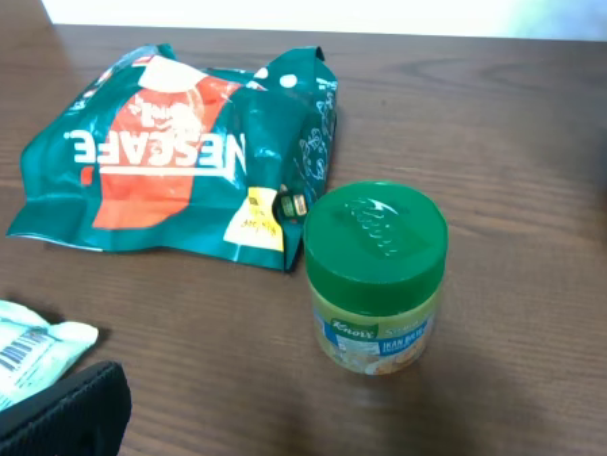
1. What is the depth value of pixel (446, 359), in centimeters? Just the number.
23.6
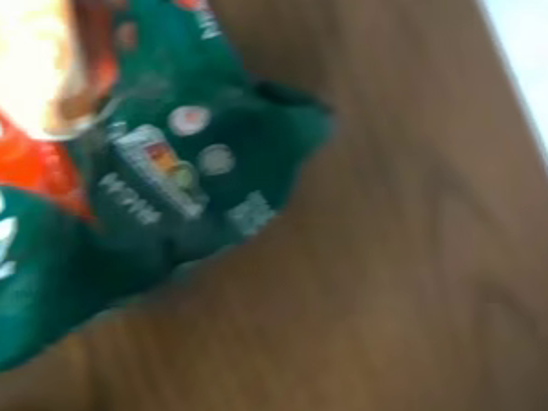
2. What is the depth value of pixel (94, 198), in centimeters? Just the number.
20.0
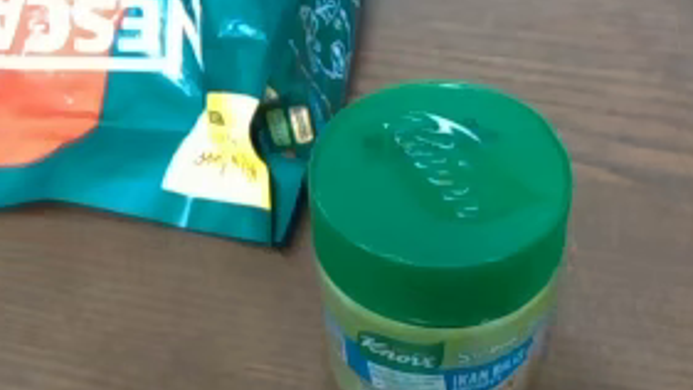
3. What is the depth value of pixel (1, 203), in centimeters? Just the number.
29.3
